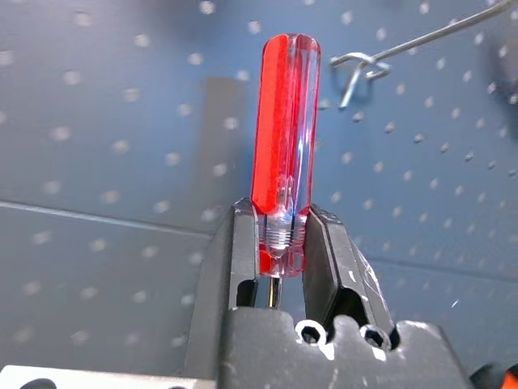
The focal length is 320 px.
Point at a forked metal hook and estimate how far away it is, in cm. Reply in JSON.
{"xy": [360, 65], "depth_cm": 18.5}
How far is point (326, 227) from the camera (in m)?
0.100
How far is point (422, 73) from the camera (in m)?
0.200
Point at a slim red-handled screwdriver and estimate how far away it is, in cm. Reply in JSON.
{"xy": [288, 121], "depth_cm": 11.3}
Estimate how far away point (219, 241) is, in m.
0.093
